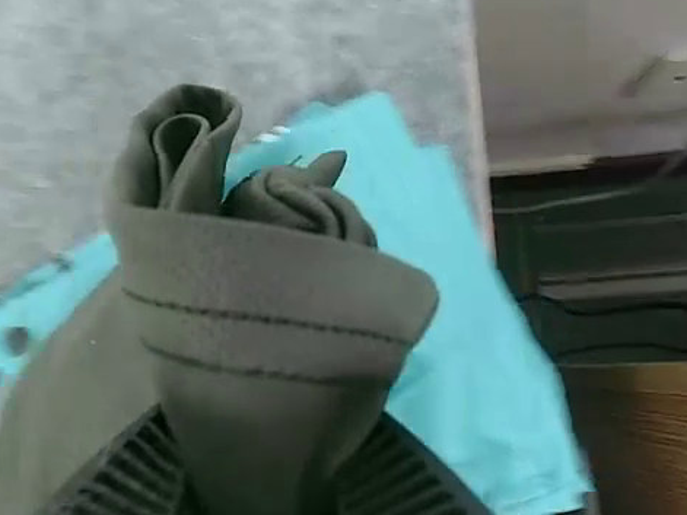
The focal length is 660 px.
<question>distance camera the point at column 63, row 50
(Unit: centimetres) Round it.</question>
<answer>23 centimetres</answer>
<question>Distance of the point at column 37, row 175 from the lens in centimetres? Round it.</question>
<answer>23 centimetres</answer>
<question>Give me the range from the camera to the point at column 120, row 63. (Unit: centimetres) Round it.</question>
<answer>23 centimetres</answer>
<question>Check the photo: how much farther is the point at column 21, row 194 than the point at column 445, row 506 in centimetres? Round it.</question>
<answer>14 centimetres</answer>
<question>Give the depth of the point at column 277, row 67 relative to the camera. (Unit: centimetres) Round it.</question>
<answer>22 centimetres</answer>
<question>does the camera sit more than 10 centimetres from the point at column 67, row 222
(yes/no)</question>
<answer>yes</answer>
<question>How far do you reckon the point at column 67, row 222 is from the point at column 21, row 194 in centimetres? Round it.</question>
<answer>2 centimetres</answer>
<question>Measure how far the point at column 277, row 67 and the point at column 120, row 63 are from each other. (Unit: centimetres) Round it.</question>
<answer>6 centimetres</answer>
